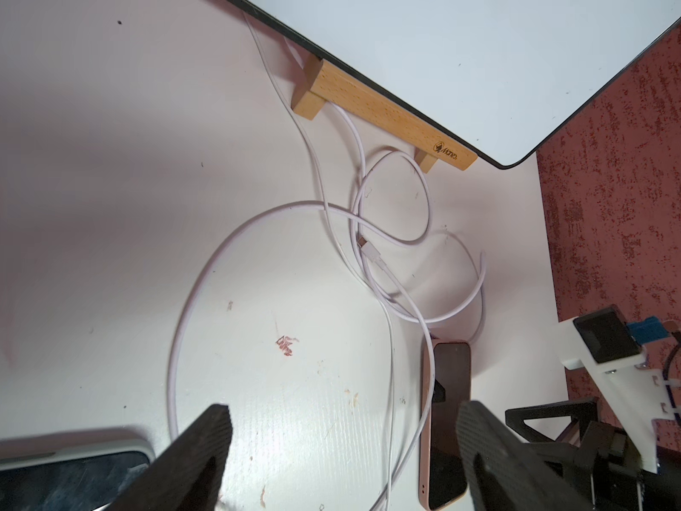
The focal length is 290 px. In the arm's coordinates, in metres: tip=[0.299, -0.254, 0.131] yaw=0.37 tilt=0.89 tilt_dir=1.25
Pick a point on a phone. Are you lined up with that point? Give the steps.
Phone: at (442, 483)
Spot straight below the gripper: (232, 361)
Gap right in the image ≈ 0.211 m
Gap up in the image ≈ -0.131 m
Image right, in the arm's axes = (cos(yaw), sin(yaw)) = (cos(0.37), sin(0.37)) = (0.932, 0.362)
Image up, in the arm's axes = (-sin(yaw), cos(yaw)) = (-0.362, 0.932)
Move = gap right × image right + gap up × image up = 0.211 × (0.932, 0.362) + (-0.131) × (-0.362, 0.932) = (0.244, -0.046) m
New position = tip + move = (0.299, -0.254) + (0.244, -0.046) = (0.543, -0.300) m
Distance to move = √(0.244² + (-0.046)²) = 0.248 m
Lined up (within 0.02 m)? 0.248 ≥ 0.02, so no
